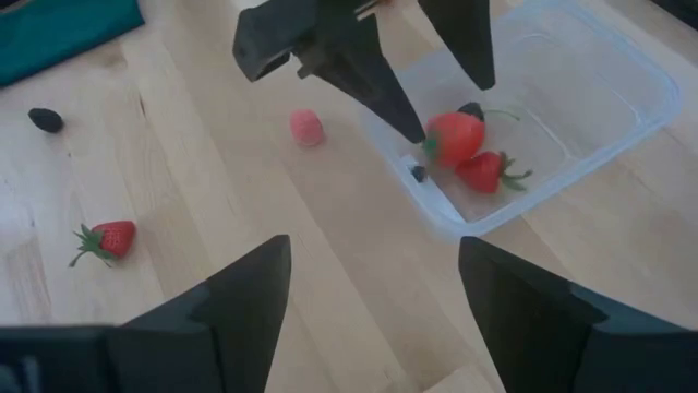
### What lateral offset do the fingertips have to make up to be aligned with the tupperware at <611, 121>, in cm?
Right 18.8cm

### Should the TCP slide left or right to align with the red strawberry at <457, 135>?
Right

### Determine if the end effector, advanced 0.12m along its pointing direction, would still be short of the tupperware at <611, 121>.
Yep

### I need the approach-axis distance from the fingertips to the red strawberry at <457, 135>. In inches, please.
7.1in

